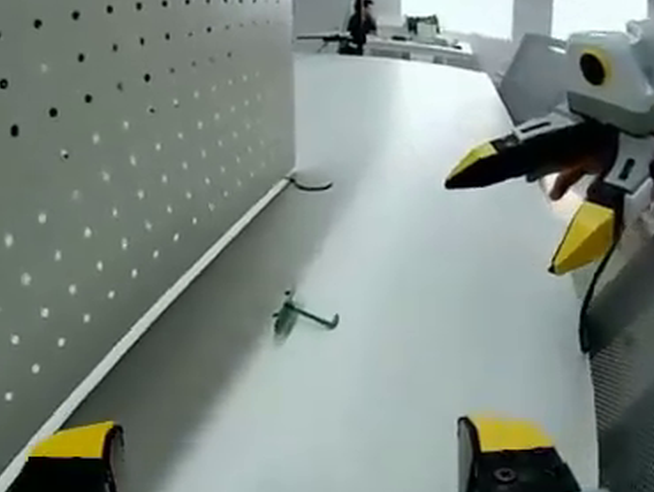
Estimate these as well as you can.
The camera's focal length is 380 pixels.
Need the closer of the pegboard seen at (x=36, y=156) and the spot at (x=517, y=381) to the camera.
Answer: The pegboard seen at (x=36, y=156).
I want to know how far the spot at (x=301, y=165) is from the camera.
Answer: About 52.9 centimetres.
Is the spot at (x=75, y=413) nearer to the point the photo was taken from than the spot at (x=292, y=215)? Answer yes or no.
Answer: Yes.
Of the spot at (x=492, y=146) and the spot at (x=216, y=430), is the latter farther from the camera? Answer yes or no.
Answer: No.
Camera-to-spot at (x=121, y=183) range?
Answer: About 21.5 centimetres.
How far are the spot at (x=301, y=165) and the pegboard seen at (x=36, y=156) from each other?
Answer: About 40.3 centimetres.
